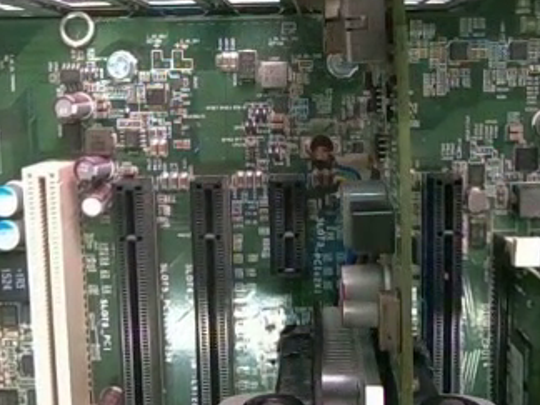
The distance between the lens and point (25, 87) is 18 cm.
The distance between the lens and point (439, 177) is 17 cm.
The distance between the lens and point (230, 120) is 17 cm.
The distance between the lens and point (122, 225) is 18 cm.
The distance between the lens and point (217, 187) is 17 cm.
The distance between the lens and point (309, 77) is 17 cm.
